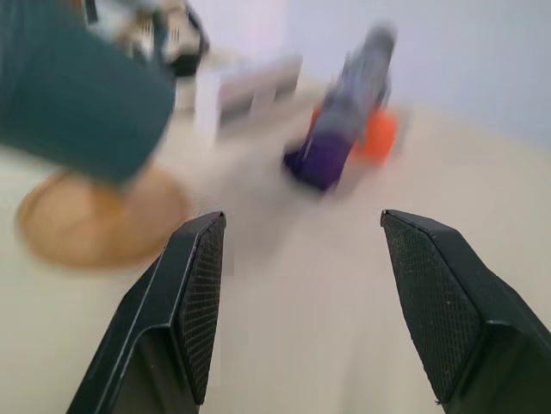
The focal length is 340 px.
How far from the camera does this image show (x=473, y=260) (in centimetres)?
6.6

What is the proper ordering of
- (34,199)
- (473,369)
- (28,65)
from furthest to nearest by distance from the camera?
(34,199) → (28,65) → (473,369)

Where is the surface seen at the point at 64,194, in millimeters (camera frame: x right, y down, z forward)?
(-183, -11, 299)

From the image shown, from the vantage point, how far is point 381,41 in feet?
1.443

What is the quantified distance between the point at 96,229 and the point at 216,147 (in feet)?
0.541

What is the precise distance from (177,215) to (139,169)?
9.9 centimetres

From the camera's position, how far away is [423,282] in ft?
0.248

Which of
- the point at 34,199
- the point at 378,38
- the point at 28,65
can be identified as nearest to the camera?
the point at 28,65

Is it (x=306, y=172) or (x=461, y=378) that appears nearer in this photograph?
(x=461, y=378)

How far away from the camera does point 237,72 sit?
395 millimetres

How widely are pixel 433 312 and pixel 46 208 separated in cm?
30.8

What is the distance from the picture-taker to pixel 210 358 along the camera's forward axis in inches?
2.99

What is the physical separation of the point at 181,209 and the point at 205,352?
0.227 metres

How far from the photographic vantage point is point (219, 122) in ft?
1.288

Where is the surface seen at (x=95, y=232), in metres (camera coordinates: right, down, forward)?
(-0.138, 0.020, 0.267)

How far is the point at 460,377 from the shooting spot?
6.3 centimetres

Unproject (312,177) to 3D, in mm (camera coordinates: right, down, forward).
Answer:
(40, -28, 331)

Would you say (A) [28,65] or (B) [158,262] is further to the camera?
(A) [28,65]

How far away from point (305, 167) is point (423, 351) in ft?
0.857

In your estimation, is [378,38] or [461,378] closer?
[461,378]

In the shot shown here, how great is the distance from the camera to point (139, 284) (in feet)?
0.214

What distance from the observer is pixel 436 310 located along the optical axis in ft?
0.226

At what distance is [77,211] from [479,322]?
30.2 centimetres
